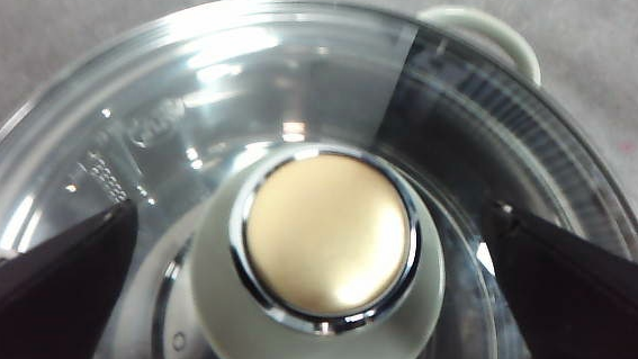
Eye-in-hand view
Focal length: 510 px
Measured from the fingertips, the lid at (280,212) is 0.9 cm away.
